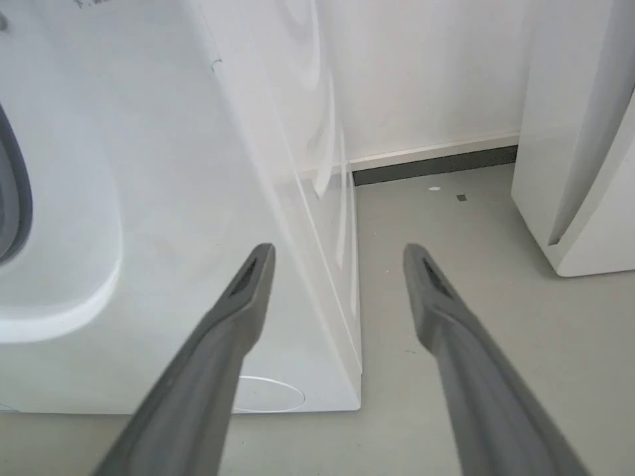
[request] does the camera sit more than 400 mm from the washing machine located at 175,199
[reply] Nope.
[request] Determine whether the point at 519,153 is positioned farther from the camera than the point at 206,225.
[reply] Yep.
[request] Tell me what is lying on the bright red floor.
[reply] The floor is grey, not red; small scraps lie on it.
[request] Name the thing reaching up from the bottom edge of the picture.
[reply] A pair of gripper fingers
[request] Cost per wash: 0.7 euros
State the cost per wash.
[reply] Each wash costs 0.7 euros.
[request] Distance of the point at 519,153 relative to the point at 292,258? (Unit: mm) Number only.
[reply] 503
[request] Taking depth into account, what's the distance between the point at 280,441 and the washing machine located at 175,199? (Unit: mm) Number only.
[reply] 368
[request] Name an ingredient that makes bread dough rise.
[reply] Yeast
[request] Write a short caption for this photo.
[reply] Gripper beside a white appliance
